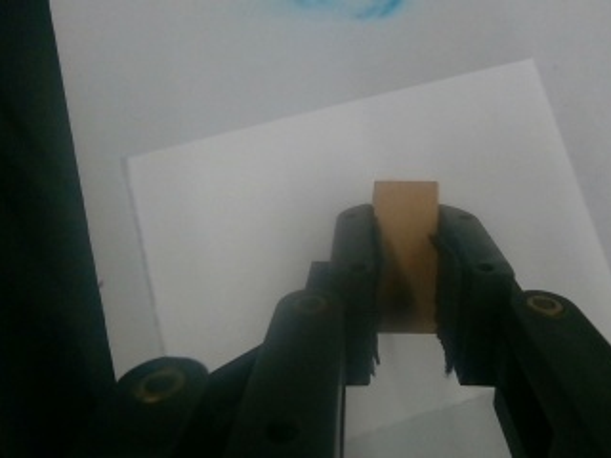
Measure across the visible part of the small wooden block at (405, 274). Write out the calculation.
Real span ≈ 3.5 cm
Opposite edges: (405, 182), (405, 333)
Span in pixels = 333 − 182 = 151 px
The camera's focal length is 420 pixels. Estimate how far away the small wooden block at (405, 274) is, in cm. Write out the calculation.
Depth = focal length × real span / span in pixels = 420 × 3.5 / 151 = 9.7 cm
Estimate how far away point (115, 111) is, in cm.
14.0
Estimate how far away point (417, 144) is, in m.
0.14
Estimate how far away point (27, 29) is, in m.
0.14
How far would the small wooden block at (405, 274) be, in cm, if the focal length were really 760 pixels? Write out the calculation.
Depth = focal length × real span / span in pixels = 760 × 3.5 / 151 = 17.6 cm
